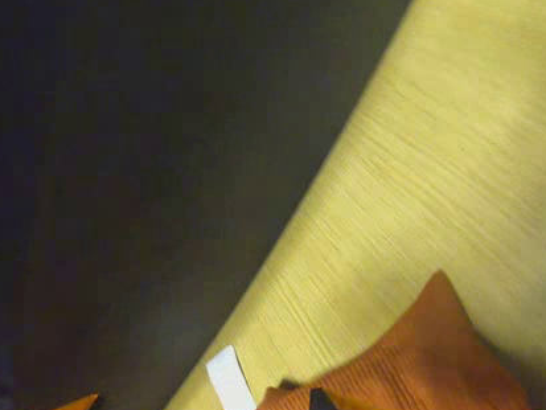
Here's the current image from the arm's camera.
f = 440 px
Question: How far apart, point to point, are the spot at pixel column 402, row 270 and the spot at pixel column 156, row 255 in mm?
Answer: Around 150 mm.

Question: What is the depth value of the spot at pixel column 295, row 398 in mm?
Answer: Around 267 mm.

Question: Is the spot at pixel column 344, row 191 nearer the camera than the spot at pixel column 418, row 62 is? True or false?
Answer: False.

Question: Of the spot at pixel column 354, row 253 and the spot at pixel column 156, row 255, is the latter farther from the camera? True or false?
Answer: False.

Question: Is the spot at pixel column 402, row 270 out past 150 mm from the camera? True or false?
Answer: True.

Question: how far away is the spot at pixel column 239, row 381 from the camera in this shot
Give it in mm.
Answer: Around 345 mm.

